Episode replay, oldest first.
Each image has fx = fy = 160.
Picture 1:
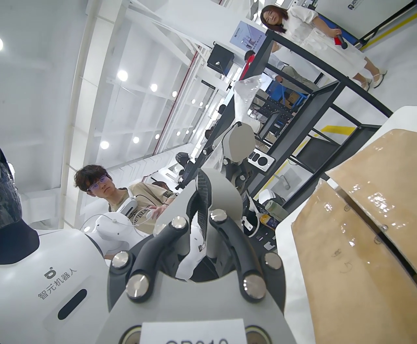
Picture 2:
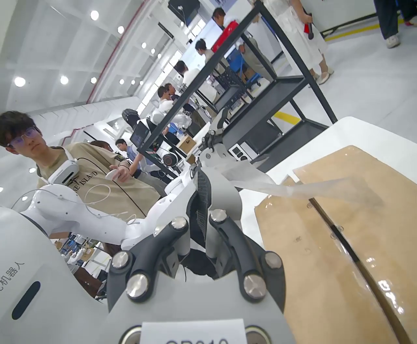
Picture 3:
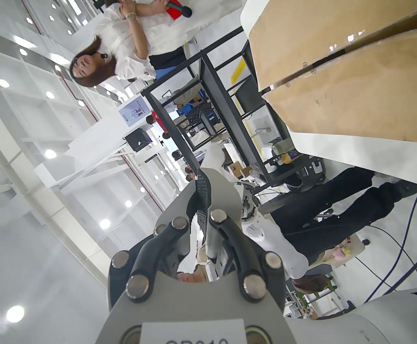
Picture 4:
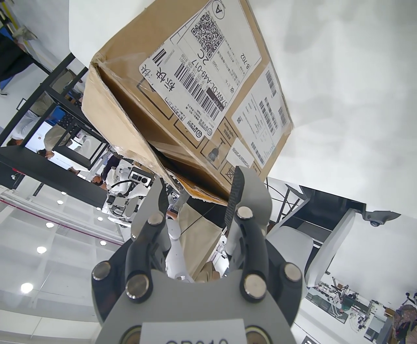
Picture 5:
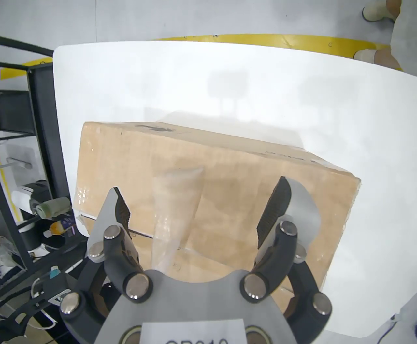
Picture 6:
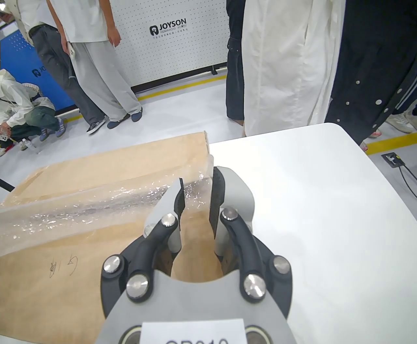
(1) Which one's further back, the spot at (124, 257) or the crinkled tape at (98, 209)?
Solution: Looks like the crinkled tape at (98, 209).
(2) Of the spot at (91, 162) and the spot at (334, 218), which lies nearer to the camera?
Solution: Pretty sure it's the spot at (91, 162).
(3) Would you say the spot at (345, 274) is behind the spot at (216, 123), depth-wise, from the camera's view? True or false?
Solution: false
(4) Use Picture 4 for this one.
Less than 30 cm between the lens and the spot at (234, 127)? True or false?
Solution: true
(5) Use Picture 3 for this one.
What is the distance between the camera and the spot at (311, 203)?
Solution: Its depth is about 85 cm.
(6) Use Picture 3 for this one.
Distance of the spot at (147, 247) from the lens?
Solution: Maybe 7 cm.
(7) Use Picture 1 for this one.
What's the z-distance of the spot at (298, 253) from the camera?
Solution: Estimated at 27 cm.
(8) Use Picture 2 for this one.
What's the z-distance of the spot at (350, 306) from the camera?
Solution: Close to 16 cm.
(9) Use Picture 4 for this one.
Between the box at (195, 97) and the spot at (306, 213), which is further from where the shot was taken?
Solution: The spot at (306, 213) is further.
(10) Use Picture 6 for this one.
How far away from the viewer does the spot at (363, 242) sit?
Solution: Depth: 26 cm.
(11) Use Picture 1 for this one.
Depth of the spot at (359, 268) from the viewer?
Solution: Roughly 15 cm.
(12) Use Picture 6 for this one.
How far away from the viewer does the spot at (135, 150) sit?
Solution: The camera is 25 cm from the spot at (135, 150).
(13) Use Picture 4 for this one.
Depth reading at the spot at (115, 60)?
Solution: The depth is 10 cm.
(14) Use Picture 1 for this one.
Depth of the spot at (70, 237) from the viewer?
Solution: Roughly 40 cm from the viewpoint.
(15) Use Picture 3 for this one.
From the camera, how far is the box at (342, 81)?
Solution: 19 cm or so.
